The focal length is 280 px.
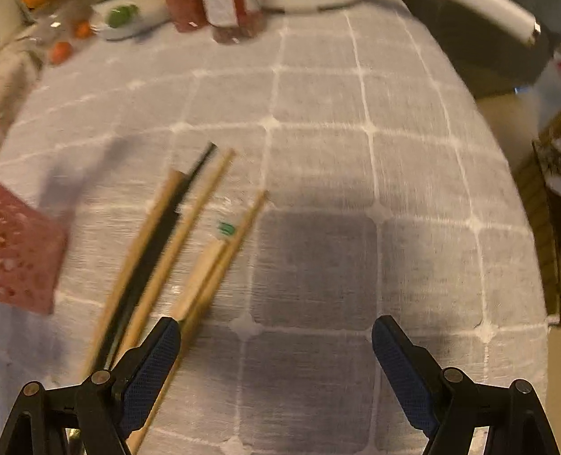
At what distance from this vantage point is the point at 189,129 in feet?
0.639

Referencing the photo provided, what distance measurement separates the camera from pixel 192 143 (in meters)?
0.189

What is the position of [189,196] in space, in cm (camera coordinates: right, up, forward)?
(-5.9, 2.1, 17.1)

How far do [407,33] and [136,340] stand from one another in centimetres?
38.7

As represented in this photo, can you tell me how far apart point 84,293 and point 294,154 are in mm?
172

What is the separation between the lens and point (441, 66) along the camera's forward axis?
21.3cm

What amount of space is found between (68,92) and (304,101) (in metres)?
0.301

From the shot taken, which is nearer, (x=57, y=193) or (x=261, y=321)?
(x=261, y=321)

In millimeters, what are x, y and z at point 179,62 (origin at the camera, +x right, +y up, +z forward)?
(-102, 171, 233)

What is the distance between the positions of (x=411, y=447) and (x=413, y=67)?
0.301 m

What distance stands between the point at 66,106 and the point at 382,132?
33.8 centimetres

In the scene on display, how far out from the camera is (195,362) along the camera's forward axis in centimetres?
13.1

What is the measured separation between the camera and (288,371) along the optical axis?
0.418ft

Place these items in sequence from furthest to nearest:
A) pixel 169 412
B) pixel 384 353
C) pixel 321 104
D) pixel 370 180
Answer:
1. pixel 321 104
2. pixel 370 180
3. pixel 169 412
4. pixel 384 353

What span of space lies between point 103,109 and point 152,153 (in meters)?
0.105

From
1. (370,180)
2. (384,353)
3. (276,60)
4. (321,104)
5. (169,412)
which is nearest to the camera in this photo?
(384,353)

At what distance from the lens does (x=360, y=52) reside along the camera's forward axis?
8.74 inches

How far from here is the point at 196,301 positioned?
5.67 inches

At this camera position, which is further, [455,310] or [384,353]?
[455,310]

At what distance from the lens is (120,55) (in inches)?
10.15

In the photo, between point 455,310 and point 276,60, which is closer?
point 455,310

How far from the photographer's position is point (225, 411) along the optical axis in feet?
0.392

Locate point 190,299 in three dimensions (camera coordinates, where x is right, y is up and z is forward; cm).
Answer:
(-5.0, -4.0, 14.4)
